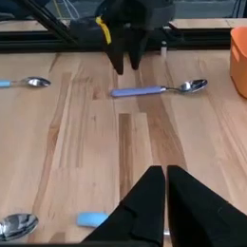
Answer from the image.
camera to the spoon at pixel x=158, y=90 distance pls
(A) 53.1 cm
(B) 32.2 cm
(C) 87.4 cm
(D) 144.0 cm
A
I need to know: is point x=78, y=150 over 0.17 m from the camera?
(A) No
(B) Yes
B
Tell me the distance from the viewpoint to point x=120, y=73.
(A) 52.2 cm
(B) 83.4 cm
A
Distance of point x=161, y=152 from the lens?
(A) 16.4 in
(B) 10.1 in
A
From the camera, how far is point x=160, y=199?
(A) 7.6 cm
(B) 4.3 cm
A
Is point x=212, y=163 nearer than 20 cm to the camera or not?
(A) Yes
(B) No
B
